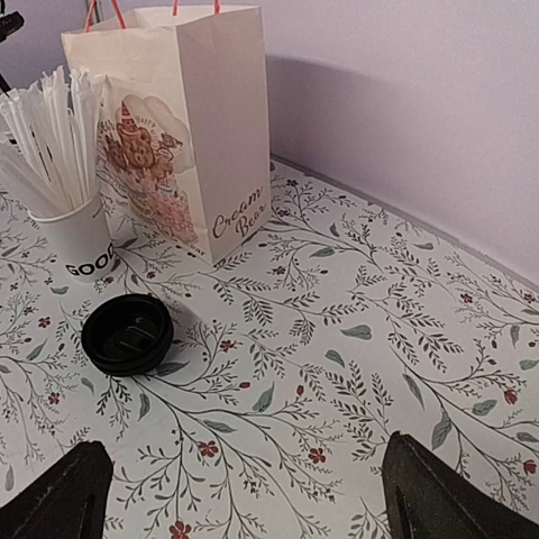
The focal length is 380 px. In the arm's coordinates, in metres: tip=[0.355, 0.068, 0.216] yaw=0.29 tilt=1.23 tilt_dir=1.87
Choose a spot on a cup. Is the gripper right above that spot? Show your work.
Cup: pixel (78, 235)
Spot straight below the gripper: (257, 533)
Error right in the image ≈ -0.177 m
Error up in the image ≈ 0.272 m
Image right, in the arm's axes = (cos(yaw), sin(yaw)) = (cos(0.29), sin(0.29)) = (0.958, 0.286)
Image up, in the arm's axes = (-sin(yaw), cos(yaw)) = (-0.286, 0.958)
Move = error right × image right + error up × image up = -0.177 × (0.958, 0.286) + 0.272 × (-0.286, 0.958) = (-0.247, 0.210) m
Goal = tip + move = (0.355, 0.068) + (-0.247, 0.210) = (0.108, 0.278) m
Distance to move = √((-0.247)² + 0.210²) = 0.324 m
Lined up (within 0.02 m)? 0.324 ≥ 0.02, so no
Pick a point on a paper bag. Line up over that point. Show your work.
Paper bag: pixel (183, 131)
Spot straight below the gripper: (257, 533)
Error right in the image ≈ -0.048 m
Error up in the image ≈ 0.293 m
Image right, in the arm's axes = (cos(yaw), sin(yaw)) = (cos(0.29), sin(0.29)) = (0.958, 0.286)
Image up, in the arm's axes = (-sin(yaw), cos(yaw)) = (-0.286, 0.958)
Move = error right × image right + error up × image up = -0.048 × (0.958, 0.286) + 0.293 × (-0.286, 0.958) = (-0.130, 0.267) m
Goal = tip + move = (0.355, 0.068) + (-0.130, 0.267) = (0.225, 0.335) m
Distance to move = √((-0.130)² + 0.267²) = 0.297 m
Lined up to begin with (within 0.02 m)? 0.297 ≥ 0.02, so no
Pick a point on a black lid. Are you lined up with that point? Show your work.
Black lid: pixel (128, 334)
Spot straight below the gripper: (257, 533)
Error right in the image ≈ -0.118 m
Error up in the image ≈ 0.184 m
Image right, in the arm's axes = (cos(yaw), sin(yaw)) = (cos(0.29), sin(0.29)) = (0.958, 0.286)
Image up, in the arm's axes = (-sin(yaw), cos(yaw)) = (-0.286, 0.958)
Move = error right × image right + error up × image up = -0.118 × (0.958, 0.286) + 0.184 × (-0.286, 0.958) = (-0.166, 0.143) m
Goal = tip + move = (0.355, 0.068) + (-0.166, 0.143) = (0.189, 0.211) m
Distance to move = √((-0.166)² + 0.143²) = 0.219 m
Lined up (within 0.02 m)? 0.219 ≥ 0.02, so no
